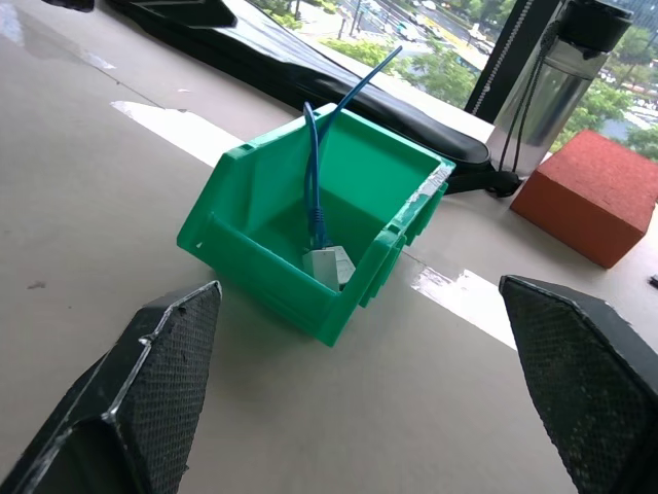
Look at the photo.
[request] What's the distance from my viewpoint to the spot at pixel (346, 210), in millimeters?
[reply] About 370 mm.
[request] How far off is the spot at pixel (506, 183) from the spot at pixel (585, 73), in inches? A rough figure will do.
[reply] About 6 in.
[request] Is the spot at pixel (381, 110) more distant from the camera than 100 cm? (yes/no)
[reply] No.
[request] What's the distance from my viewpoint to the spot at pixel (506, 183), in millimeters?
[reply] About 486 mm.
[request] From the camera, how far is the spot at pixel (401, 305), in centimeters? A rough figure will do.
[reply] About 31 cm.
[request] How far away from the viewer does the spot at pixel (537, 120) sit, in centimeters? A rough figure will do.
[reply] About 50 cm.
